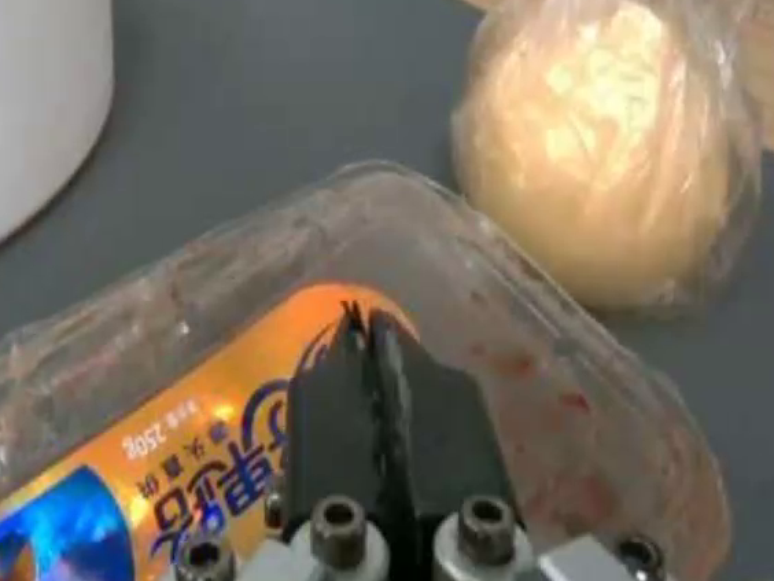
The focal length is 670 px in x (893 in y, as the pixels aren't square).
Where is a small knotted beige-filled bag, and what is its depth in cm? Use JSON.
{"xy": [612, 136], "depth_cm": 17.3}
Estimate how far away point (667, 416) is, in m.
0.167
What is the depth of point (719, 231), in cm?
18.0
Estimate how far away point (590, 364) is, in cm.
17.1
